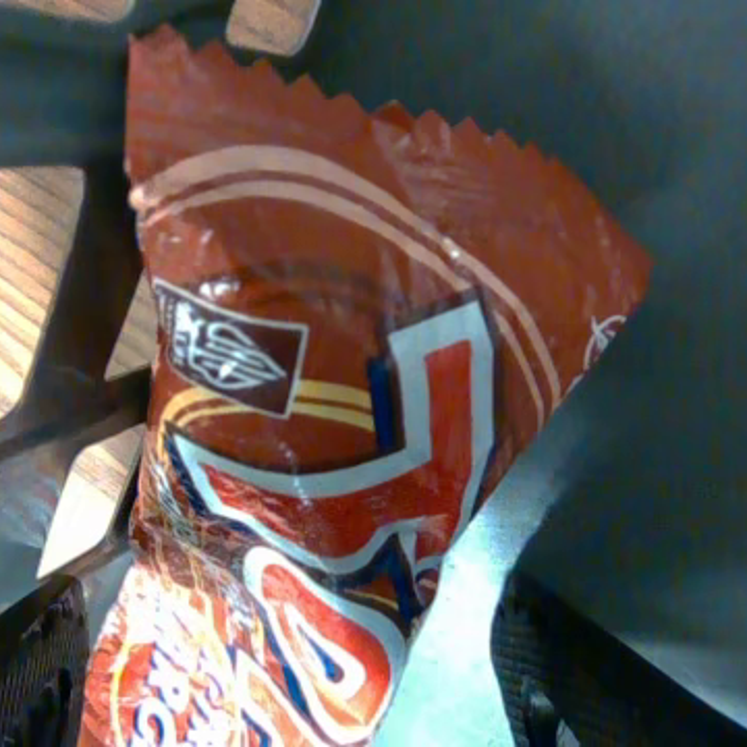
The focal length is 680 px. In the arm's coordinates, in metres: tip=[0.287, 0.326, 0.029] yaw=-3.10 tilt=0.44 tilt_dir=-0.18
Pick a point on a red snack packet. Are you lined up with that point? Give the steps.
Red snack packet: at (401, 272)
Going straight down, the gripper lands at: (286, 612)
Error right in the image ~ 0.018 m
Error up in the image ~ 0.054 m
Image right, in the arm's axes = (cos(yaw), sin(yaw)) = (cos(-3.10), sin(-3.10)) = (-0.999, -0.042)
Image up, in the arm's axes = (-sin(yaw), cos(yaw)) = (0.042, -0.999)
Move = error right * image right + error up * image up = 0.018 * (-0.999, -0.042) + 0.054 * (0.042, -0.999) = (-0.016, -0.055) m
Target = tip + move = (0.287, 0.326) + (-0.016, -0.055) = (0.271, 0.271) m
Distance to move = sqrt((-0.016)**2 + (-0.055)**2) = 0.057 m
Lined up (within 0.02 m)? 0.057 >= 0.02, so no
